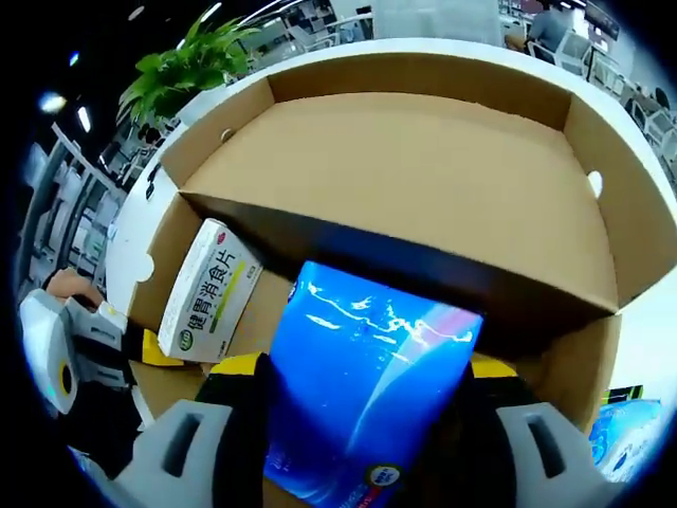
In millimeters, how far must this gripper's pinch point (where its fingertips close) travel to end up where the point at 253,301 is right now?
118

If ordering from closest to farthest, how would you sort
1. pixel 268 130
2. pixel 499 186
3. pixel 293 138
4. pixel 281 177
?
pixel 499 186, pixel 281 177, pixel 293 138, pixel 268 130

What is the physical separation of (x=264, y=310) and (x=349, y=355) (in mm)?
114

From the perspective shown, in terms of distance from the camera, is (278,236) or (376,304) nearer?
(376,304)

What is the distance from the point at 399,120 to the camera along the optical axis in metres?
0.118

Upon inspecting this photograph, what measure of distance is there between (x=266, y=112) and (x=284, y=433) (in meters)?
0.270

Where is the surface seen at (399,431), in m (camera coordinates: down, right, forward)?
(0.071, 0.018, 0.070)

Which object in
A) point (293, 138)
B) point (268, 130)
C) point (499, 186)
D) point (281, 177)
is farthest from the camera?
point (268, 130)

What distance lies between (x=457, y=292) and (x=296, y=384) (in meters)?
0.084

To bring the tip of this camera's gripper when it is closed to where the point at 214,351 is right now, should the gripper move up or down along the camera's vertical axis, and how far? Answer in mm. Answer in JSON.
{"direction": "down", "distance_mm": 28}

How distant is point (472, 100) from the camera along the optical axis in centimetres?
12.1

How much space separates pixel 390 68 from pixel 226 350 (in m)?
0.288

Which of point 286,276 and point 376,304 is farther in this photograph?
point 286,276

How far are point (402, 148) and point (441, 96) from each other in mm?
93

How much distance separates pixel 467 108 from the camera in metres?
0.119

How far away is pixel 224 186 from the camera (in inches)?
4.64

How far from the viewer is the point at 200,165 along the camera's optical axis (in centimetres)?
15.4

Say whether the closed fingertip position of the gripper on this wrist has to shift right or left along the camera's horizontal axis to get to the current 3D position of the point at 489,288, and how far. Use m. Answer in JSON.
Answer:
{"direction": "right", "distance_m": 0.039}

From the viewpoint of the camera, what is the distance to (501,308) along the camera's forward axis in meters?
0.080

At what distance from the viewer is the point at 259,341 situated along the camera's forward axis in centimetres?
16.7

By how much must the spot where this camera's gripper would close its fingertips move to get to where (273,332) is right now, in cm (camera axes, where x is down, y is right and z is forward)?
(0.5, -7.7, 3.9)

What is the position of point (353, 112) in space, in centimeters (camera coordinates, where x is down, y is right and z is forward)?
(-10.4, 0.0, 13.5)

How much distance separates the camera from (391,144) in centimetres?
10.3

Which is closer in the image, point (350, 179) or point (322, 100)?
point (350, 179)

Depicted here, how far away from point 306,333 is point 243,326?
0.360 ft

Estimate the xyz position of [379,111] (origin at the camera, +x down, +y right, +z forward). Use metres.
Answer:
(-0.102, 0.017, 0.129)

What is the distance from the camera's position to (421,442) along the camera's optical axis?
68mm
